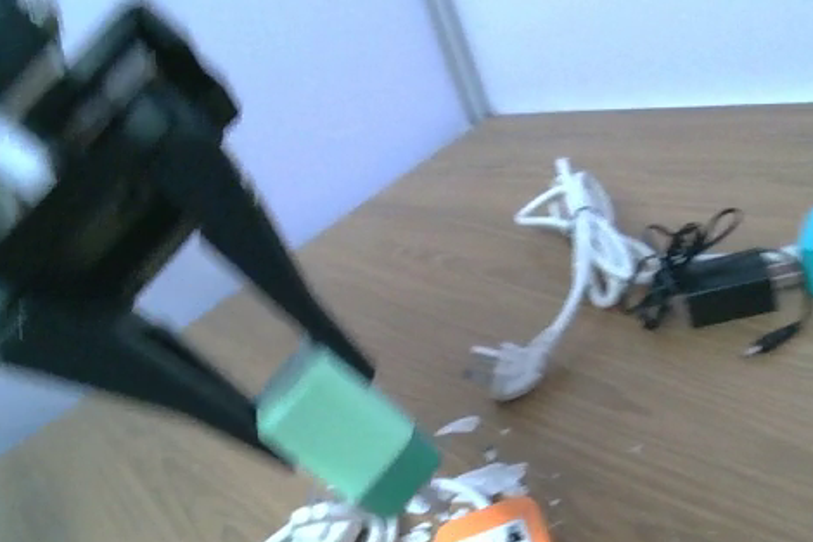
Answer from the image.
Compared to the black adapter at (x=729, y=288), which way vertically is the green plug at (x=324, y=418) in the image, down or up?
down
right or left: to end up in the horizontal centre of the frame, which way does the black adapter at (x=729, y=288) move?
left
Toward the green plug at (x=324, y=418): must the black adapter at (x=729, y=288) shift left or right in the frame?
left
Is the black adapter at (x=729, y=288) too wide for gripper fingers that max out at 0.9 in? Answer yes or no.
yes
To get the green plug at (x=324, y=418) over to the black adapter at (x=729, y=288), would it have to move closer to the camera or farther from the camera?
farther
